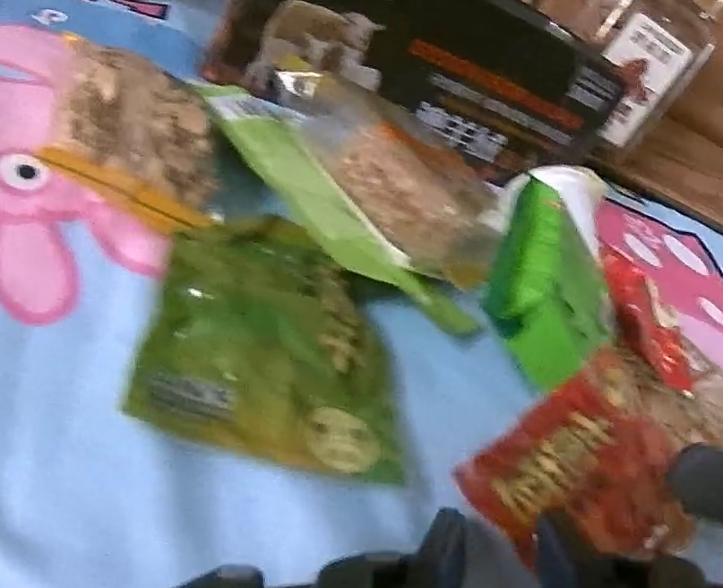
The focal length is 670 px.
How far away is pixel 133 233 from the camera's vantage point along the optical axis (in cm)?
18.4

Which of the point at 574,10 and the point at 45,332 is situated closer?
the point at 45,332

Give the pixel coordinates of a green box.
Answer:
(539,283)

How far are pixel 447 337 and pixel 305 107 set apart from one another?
9.5 centimetres

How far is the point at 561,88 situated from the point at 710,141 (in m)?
0.405

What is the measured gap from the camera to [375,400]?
17.4cm

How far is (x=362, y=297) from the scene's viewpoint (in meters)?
0.210

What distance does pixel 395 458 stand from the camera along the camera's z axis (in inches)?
6.44

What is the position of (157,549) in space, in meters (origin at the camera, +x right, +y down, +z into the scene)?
(-0.043, 0.049, 0.122)

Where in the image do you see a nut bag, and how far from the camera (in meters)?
(136, 131), 0.186 meters

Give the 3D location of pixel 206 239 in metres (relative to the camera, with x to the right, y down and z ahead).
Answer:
(-0.044, -0.016, 0.185)

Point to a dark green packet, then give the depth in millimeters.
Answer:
(262, 364), 161 millimeters

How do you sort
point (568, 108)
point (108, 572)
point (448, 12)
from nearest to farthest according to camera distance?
point (108, 572) → point (448, 12) → point (568, 108)

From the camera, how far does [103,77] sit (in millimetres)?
196

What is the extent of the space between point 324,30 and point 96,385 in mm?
191

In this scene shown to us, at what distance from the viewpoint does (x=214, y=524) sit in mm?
132

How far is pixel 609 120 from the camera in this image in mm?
320

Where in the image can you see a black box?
(423,50)

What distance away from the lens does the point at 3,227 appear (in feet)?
0.537

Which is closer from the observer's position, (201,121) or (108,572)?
(108,572)

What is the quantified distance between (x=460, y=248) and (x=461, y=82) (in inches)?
4.60
